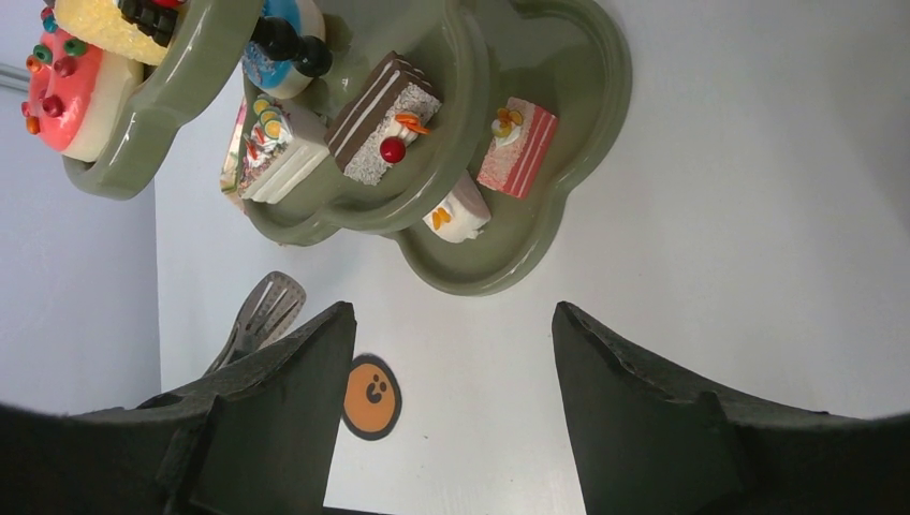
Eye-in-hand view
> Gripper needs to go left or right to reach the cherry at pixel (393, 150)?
For the cherry at pixel (393, 150), it's left.
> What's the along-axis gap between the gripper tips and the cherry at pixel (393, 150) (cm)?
Roughly 11.1 cm.
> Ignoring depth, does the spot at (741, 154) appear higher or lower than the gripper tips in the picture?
In the picture, the spot at (741, 154) appears higher than the gripper tips.
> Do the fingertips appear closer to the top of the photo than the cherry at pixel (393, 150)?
No.
